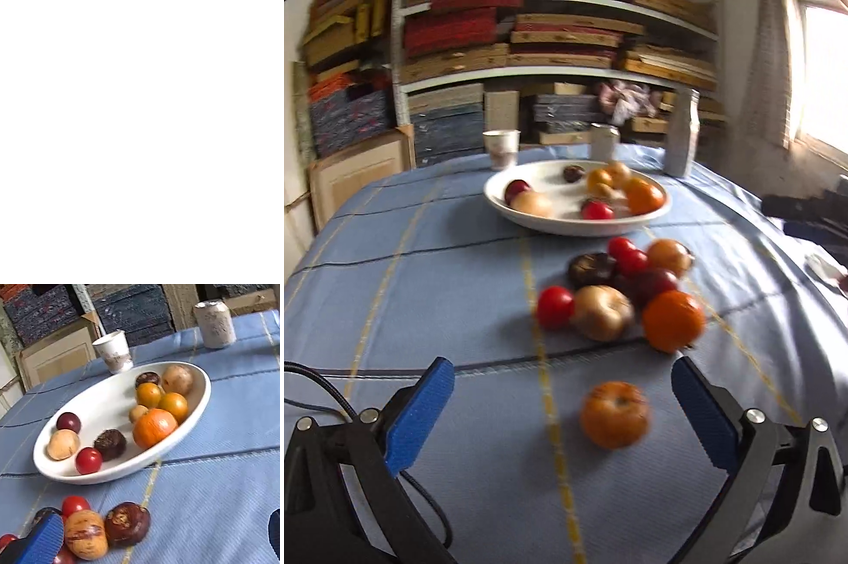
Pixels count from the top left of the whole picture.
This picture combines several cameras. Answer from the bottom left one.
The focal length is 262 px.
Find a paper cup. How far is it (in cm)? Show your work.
Position in the image: (114, 356)
Edge pixels: (100, 357), (129, 348)
Apparent size = √((129 − 100)² + (357 − 348)²) = 30 px
True size ≈ 6.4 cm
Distance = focal length × true size ÷ apparent size = 262 × 6.4 ÷ 30 = 55.9 cm
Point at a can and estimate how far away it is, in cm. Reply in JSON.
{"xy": [214, 324], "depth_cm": 44.6}
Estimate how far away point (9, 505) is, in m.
0.317
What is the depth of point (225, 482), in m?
0.230
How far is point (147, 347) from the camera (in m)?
0.610
